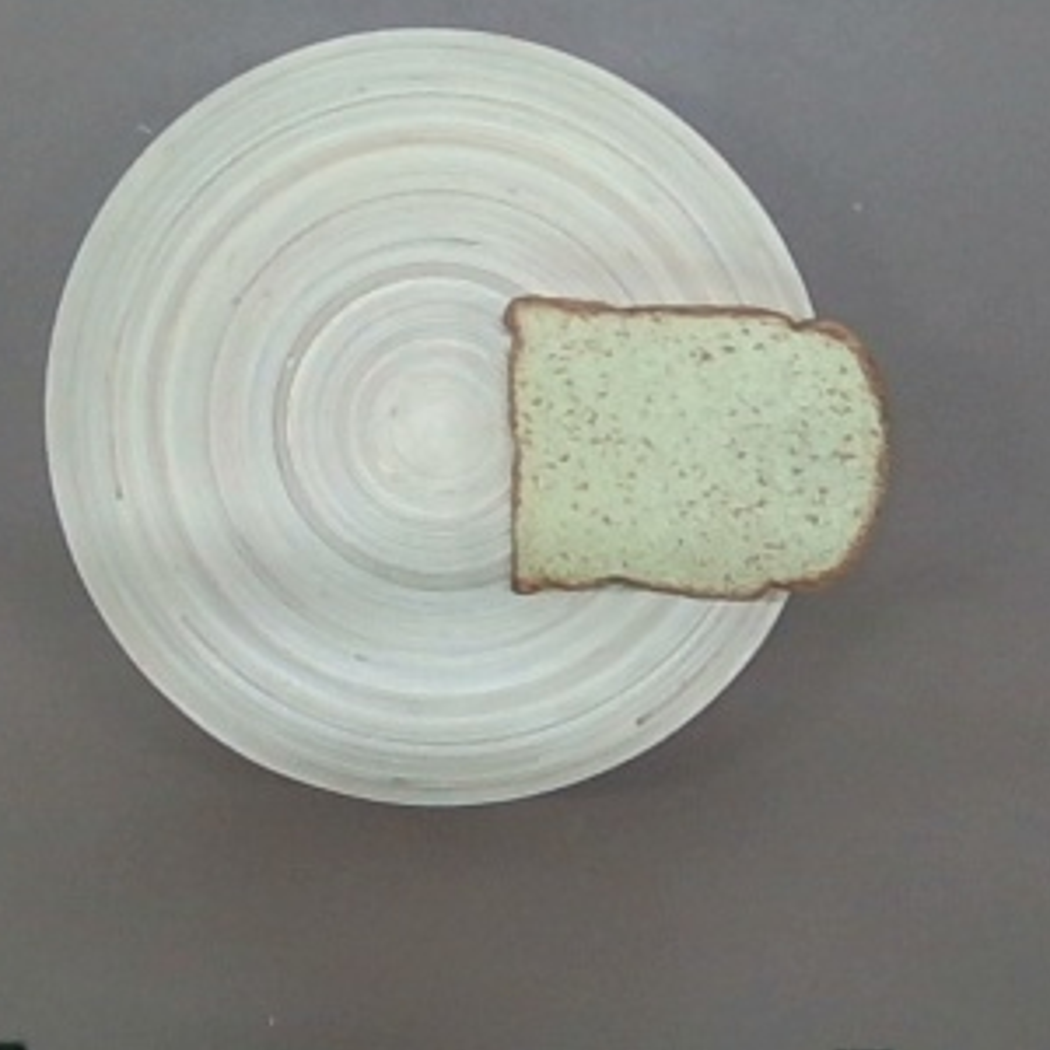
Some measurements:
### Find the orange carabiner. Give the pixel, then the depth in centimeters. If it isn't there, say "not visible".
not visible

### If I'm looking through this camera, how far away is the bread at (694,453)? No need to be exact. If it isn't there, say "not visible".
51 cm

